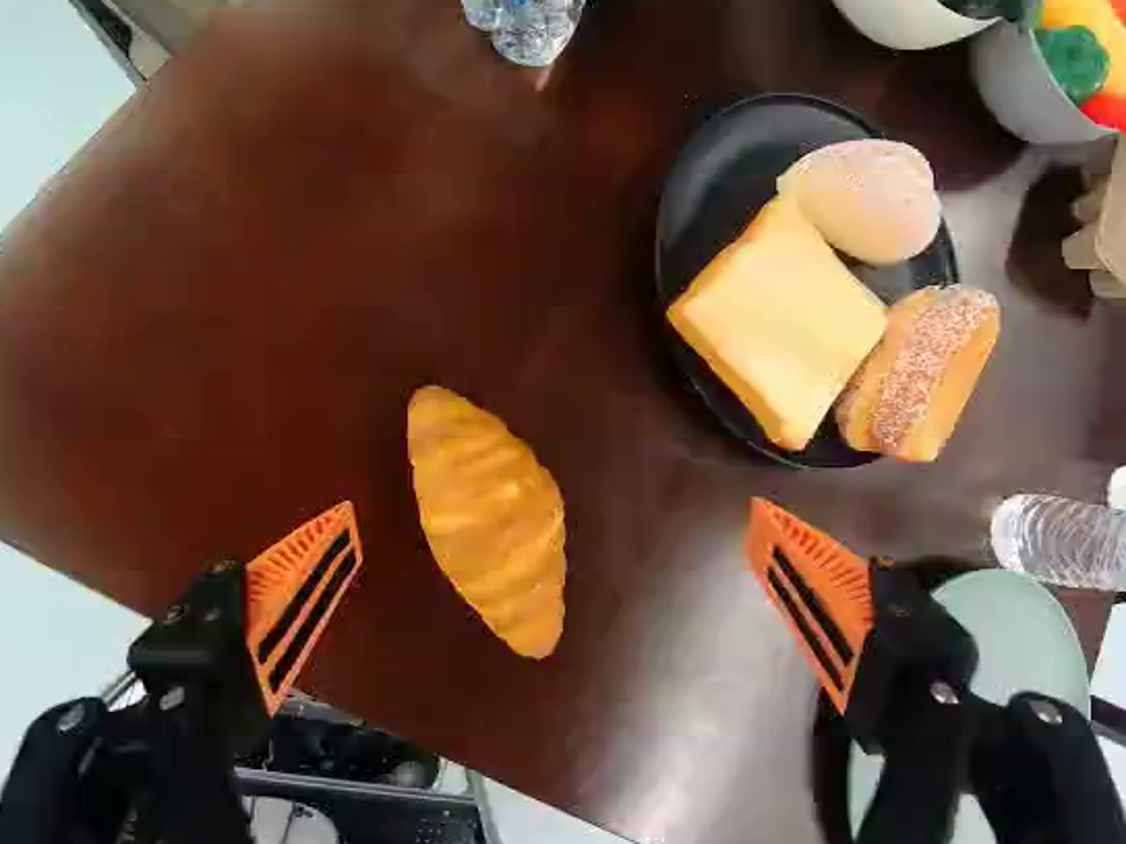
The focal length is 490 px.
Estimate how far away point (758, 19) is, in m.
0.348
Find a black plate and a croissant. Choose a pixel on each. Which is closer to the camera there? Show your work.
Black plate: at (708, 195), depth ≈ 31.5 cm
Croissant: at (491, 534), depth ≈ 22.3 cm
Compare the depths: 22.3 < 31.5
Closer: croissant
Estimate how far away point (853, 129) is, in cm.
35.3
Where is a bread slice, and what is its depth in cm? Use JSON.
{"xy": [775, 323], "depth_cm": 28.4}
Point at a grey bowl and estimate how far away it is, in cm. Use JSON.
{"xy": [1031, 94], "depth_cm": 36.5}
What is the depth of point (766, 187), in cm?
33.2
